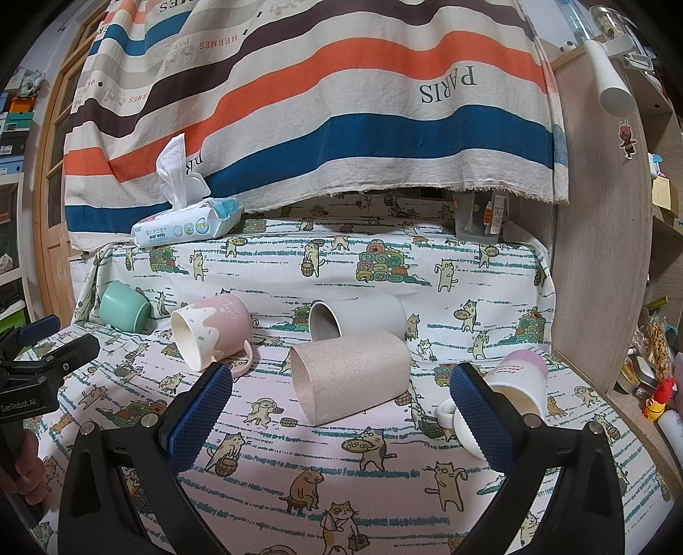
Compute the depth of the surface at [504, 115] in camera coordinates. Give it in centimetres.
Estimated at 23.9 centimetres.

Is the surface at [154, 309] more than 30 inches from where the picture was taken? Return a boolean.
false

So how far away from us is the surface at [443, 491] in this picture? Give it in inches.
5.5 inches, roughly.

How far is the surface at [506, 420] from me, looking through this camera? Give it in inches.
Its depth is about 2.5 inches.

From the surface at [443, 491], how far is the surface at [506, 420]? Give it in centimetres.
About 13.6 centimetres.

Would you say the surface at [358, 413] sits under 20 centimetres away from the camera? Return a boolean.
false

